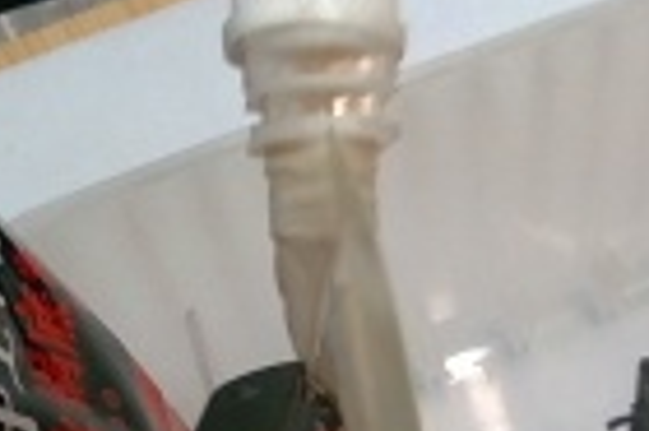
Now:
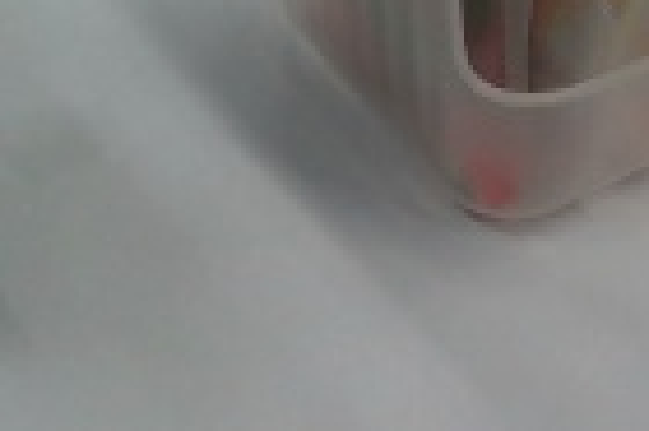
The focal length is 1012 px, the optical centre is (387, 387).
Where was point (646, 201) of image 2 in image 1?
out of view
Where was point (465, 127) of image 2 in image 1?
out of view
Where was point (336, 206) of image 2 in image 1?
out of view
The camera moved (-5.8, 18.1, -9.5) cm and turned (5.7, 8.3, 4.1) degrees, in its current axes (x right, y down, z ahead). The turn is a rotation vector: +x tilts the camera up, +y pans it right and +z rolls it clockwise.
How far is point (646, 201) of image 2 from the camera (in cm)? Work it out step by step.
Same point in image 1: out of view, so can't triangulate
Depth ≈ 28.0 cm
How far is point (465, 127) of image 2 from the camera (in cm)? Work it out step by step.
Same point in image 1: out of view, so can't triangulate
Depth ≈ 24.6 cm
